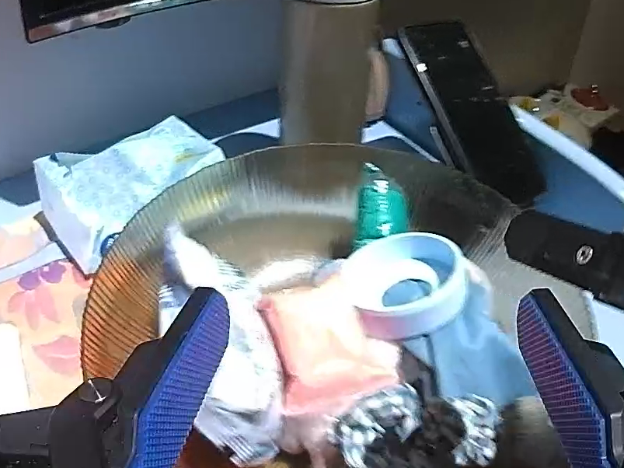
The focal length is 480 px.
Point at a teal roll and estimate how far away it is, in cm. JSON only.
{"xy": [378, 210], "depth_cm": 29.6}
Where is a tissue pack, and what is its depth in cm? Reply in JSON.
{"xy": [126, 179], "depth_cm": 29.0}
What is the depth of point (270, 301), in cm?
20.9
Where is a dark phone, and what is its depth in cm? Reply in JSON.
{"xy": [472, 109], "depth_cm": 34.8}
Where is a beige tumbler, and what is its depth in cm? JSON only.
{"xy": [332, 47], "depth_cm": 31.4}
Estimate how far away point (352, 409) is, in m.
0.17
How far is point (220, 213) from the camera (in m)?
0.30
